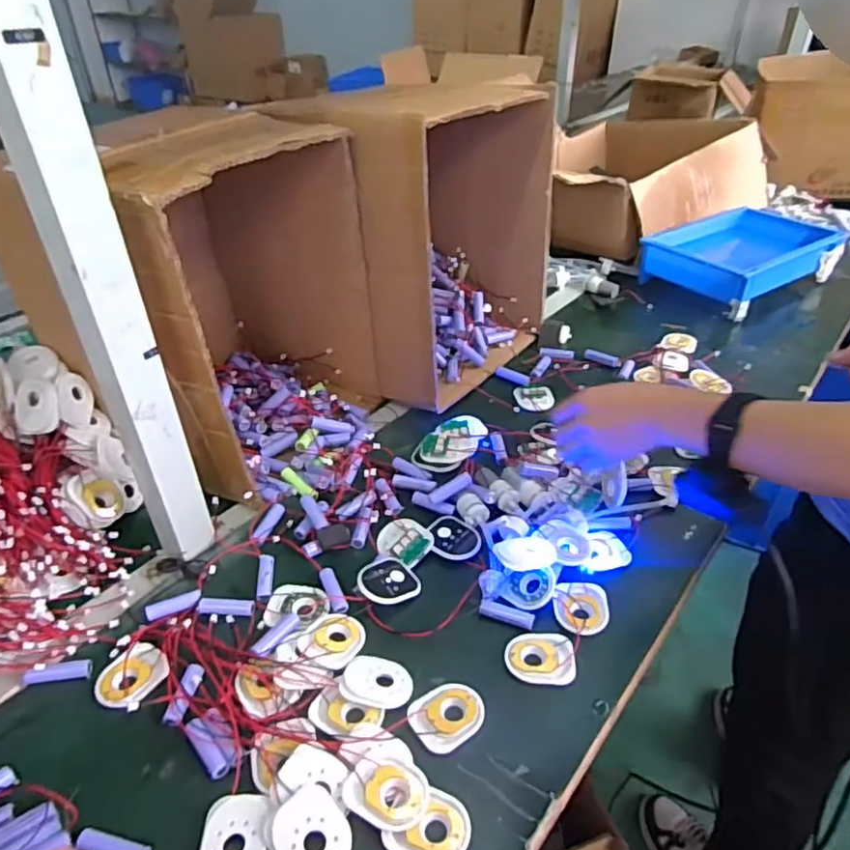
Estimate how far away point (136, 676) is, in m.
0.517
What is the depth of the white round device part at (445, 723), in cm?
48.9
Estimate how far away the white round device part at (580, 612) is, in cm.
56.6
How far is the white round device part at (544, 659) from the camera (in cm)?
53.0
